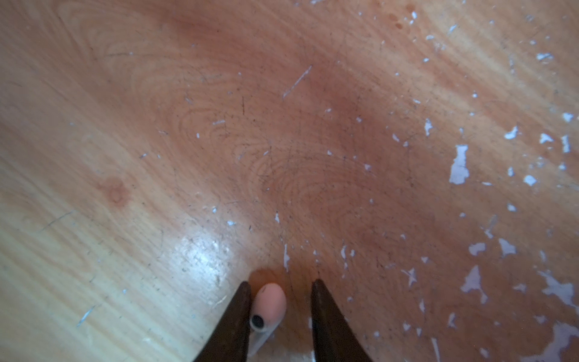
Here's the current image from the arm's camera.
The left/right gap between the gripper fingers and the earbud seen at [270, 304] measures 0.005 metres left.
